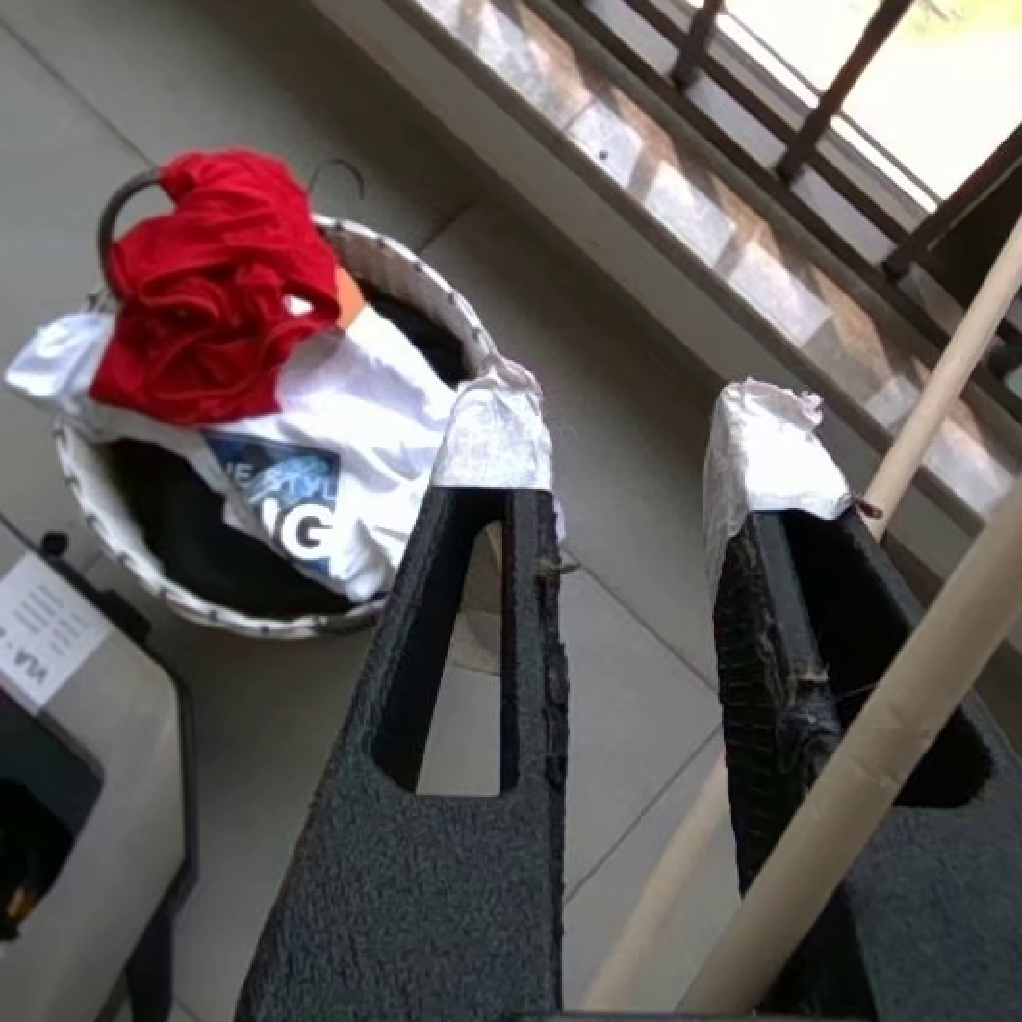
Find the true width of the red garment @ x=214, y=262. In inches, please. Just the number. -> 6.9
